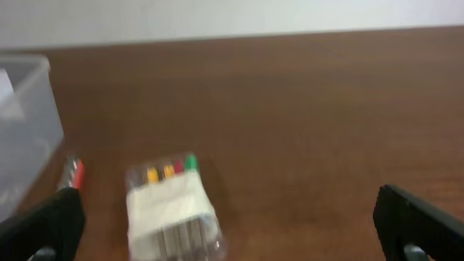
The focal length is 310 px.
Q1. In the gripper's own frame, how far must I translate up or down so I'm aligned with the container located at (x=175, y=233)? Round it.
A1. In the end effector's frame, the vertical correction needed to align with the container located at (x=175, y=233) is 5 in down.

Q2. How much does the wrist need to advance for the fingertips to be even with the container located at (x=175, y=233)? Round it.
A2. Along the tool axis, the container located at (x=175, y=233) sits beyond the tool tip by 4 in.

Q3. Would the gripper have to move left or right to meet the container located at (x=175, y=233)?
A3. The lateral correction needed for the container located at (x=175, y=233) is to the left.

